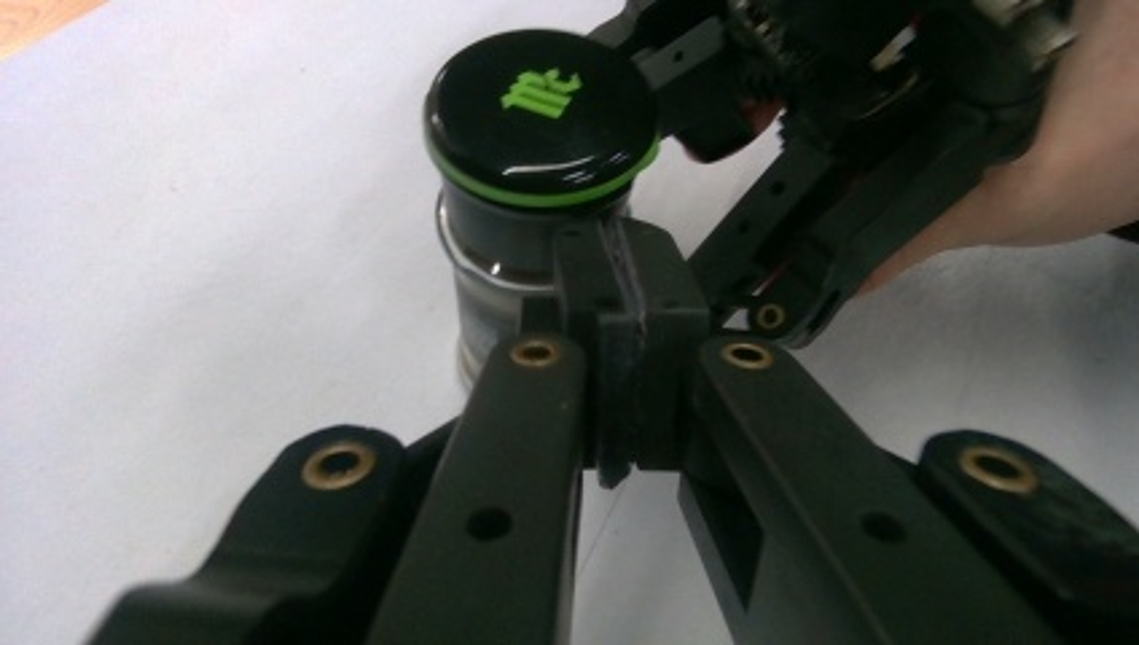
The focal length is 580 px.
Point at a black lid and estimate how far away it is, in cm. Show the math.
Location: (538, 111)
Edges: (425, 118), (654, 118)
Size in the image = 654 - 425 = 229 px
Real size ~ 4.0 cm
Depth = focal length * real size / size in the image = 580 * 4.0 / 229 = 10.1 cm
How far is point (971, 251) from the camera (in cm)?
23.4
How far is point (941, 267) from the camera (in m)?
0.229
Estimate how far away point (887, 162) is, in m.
0.107
